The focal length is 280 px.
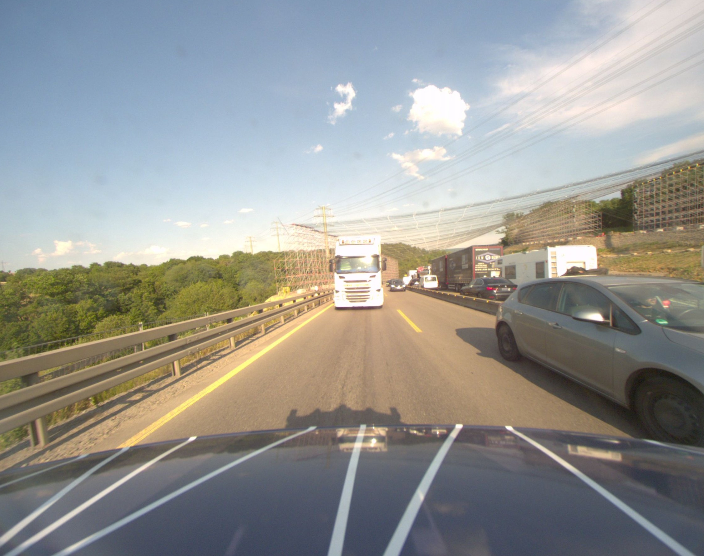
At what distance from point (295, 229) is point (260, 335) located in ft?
194

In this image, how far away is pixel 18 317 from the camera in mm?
71080

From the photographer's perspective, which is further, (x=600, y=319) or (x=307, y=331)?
(x=307, y=331)

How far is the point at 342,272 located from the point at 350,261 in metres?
1.08

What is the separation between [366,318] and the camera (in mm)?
11913

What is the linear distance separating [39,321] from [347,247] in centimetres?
9662

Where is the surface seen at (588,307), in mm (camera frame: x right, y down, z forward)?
(4046, 497, 4645)

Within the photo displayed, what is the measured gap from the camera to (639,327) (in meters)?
3.29

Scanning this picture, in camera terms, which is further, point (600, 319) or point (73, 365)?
point (600, 319)

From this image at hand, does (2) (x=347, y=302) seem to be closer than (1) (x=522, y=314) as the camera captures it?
No

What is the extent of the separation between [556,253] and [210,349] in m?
14.6

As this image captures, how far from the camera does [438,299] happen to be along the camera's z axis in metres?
19.5

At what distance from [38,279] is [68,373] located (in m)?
113

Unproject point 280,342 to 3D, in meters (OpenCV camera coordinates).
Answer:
(-1.96, 1.78, 7.93)

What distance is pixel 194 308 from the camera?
53.2 meters

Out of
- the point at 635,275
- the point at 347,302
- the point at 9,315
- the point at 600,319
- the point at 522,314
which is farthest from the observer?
the point at 9,315

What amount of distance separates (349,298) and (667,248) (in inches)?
3737

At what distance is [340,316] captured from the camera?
42.4ft

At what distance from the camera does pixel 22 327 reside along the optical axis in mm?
68579

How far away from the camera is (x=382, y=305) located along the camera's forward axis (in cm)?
1758

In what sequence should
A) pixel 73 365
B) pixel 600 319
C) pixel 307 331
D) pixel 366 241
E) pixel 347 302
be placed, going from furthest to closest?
pixel 366 241 > pixel 347 302 > pixel 307 331 > pixel 600 319 > pixel 73 365

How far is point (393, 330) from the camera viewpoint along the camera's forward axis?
8.84m

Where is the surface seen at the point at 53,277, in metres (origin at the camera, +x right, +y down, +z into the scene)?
(-82.87, -0.02, 82.81)
